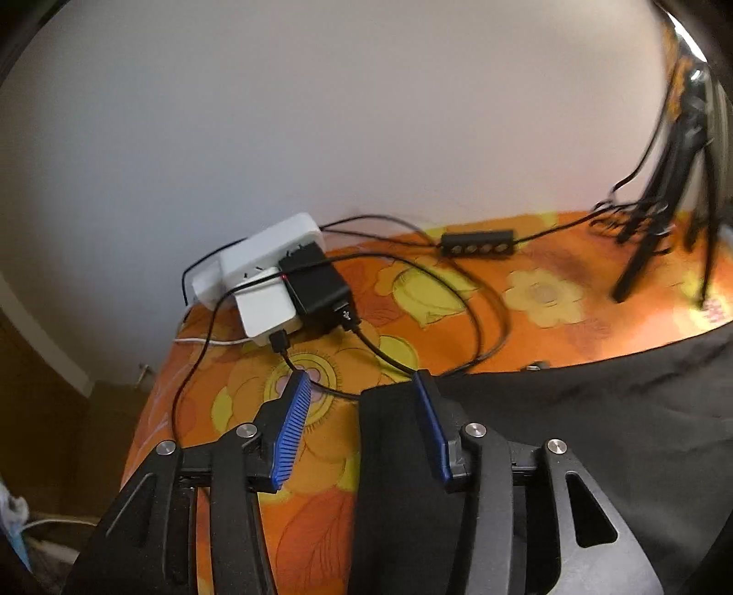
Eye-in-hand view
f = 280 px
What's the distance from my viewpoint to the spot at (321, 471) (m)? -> 0.147 m
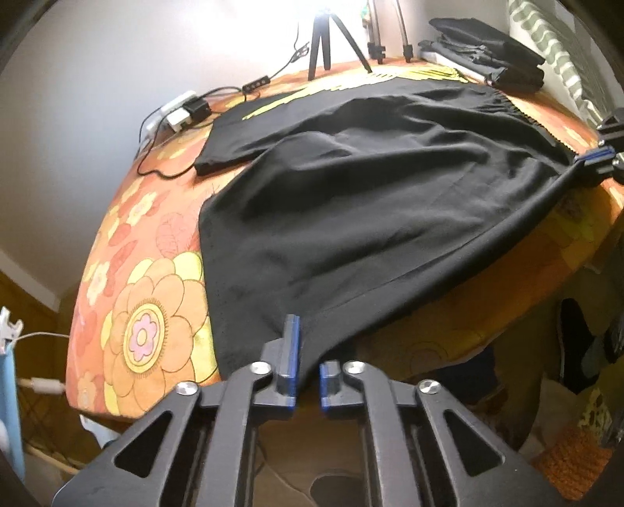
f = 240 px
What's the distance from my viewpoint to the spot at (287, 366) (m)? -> 0.081 m
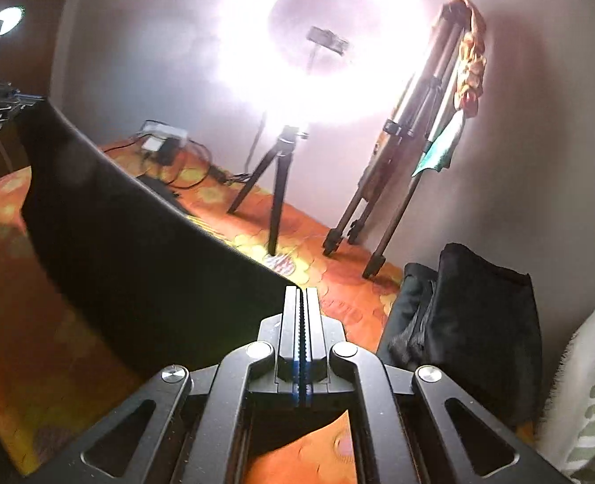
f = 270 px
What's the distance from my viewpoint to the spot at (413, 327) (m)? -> 0.301 m
